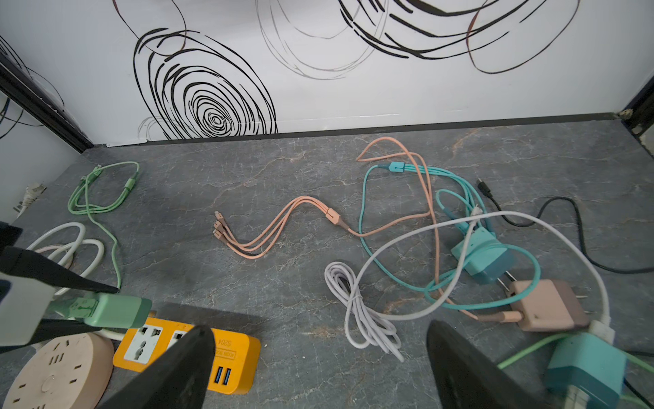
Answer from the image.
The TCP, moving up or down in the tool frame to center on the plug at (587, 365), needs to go 10 cm down.
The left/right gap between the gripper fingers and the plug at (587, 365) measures 21 cm to the right.
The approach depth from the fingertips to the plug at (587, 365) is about 4 cm.
